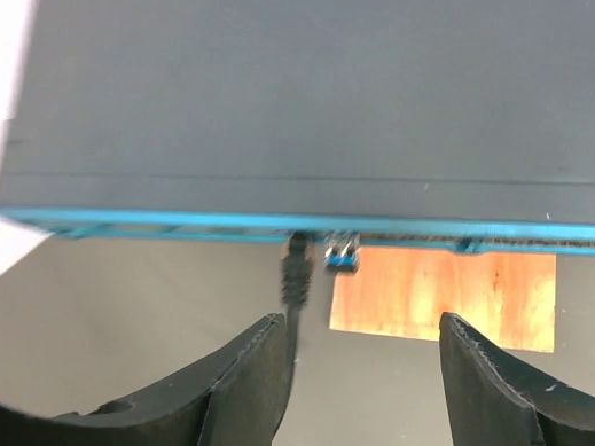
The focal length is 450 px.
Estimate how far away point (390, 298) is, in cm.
46.0
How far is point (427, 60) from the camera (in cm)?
18.3
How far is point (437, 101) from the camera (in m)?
0.18
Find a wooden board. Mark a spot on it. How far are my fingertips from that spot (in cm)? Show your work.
Where the fingertips would meet: pixel (360, 324), depth ≈ 14.9 cm
Wooden board: pixel (401, 289), depth ≈ 46.1 cm
Ahead = object depth - fingertip depth = 46.1 - 14.9 = 31.2 cm
Right of the fingertips ≈ 4.4 cm
Down from the fingertips ≈ 0.4 cm
Distance = √(ahead² + right² + down²) = √(31.2² + 4.4² + 0.4²) = 31.5 cm
